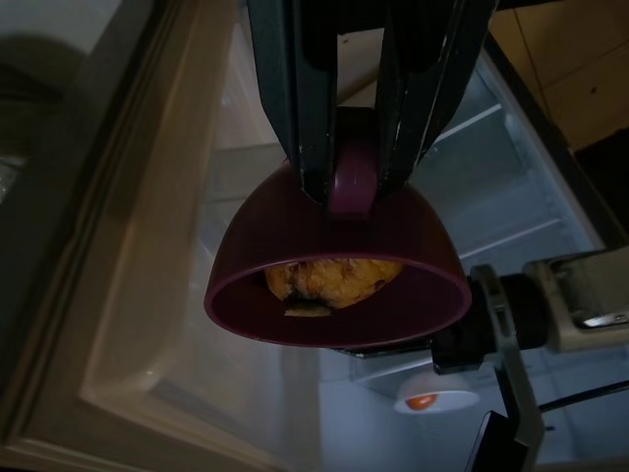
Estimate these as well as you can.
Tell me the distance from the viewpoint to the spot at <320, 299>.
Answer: 15.8 centimeters.
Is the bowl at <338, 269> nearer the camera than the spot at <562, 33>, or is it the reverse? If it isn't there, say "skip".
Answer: The bowl at <338, 269>.
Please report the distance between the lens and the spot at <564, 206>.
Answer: 50.4 centimeters.
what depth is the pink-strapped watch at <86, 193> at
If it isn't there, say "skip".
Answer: skip
